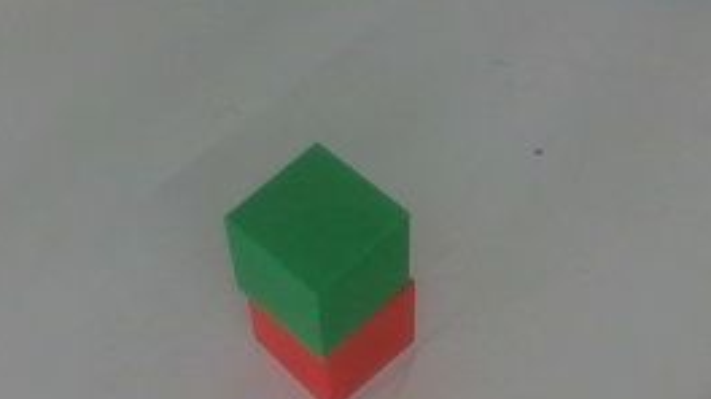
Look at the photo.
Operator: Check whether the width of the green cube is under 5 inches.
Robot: yes
